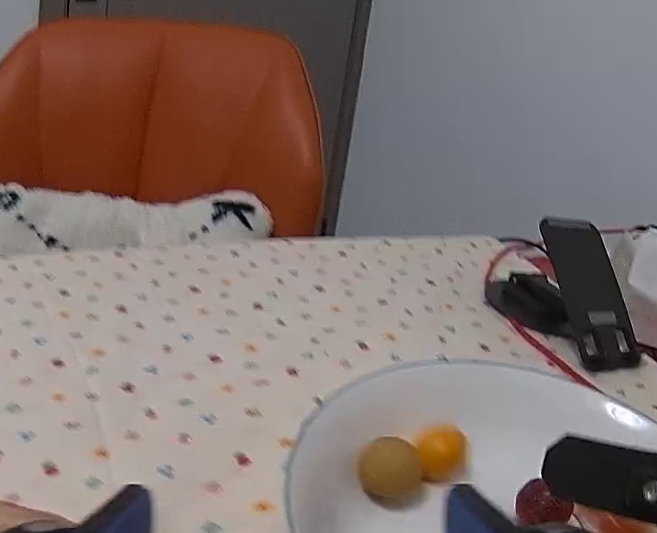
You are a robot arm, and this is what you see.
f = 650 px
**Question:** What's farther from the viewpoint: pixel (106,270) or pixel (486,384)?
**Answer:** Pixel (106,270)

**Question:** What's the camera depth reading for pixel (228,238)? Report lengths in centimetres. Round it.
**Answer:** 69 centimeters

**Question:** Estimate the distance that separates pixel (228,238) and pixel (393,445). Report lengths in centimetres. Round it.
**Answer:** 46 centimeters

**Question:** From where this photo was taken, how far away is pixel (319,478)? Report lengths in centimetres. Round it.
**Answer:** 24 centimeters

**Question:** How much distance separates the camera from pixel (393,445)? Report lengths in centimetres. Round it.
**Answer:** 26 centimeters

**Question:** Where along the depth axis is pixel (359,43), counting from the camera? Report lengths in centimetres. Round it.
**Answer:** 179 centimeters

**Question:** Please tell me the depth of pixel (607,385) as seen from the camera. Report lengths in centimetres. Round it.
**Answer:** 39 centimeters

